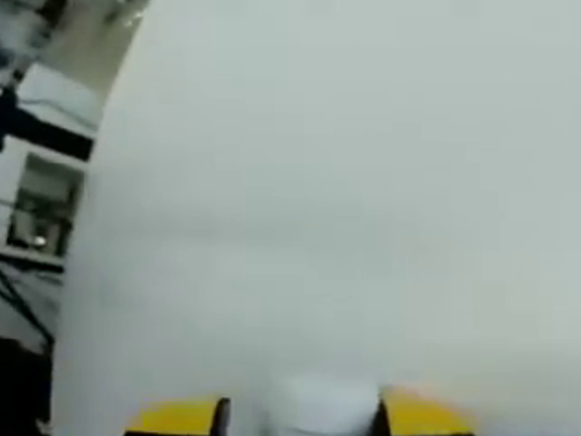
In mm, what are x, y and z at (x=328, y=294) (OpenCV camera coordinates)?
(15, 30, 151)

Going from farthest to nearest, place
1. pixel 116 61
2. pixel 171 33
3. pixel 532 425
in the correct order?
1. pixel 116 61
2. pixel 171 33
3. pixel 532 425

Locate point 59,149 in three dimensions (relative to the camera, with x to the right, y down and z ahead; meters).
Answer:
(-0.312, -0.095, 0.455)

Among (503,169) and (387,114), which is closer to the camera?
(503,169)

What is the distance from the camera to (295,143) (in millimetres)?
184

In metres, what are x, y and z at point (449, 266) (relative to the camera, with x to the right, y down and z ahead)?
(0.054, 0.016, 0.124)

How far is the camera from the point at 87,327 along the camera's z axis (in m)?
0.286

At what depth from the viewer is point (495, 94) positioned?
0.126 m

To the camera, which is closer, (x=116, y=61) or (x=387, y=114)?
(x=387, y=114)

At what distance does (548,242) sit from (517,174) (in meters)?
0.026

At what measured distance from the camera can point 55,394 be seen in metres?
0.312

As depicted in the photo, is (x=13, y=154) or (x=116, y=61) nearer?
(x=13, y=154)

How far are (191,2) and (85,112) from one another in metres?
1.495

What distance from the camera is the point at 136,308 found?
0.785 feet

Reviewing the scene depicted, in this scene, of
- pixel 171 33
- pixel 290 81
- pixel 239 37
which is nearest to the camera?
pixel 290 81

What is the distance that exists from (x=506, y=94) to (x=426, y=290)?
0.079m

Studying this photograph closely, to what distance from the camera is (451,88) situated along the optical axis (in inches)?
5.47

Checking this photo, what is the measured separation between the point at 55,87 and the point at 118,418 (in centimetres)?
169.9

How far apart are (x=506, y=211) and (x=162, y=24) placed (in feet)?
1.228

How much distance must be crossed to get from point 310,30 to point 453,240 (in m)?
0.144

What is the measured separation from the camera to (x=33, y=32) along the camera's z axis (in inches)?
144.88

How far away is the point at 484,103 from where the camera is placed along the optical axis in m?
0.129

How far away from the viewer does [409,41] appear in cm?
15.8
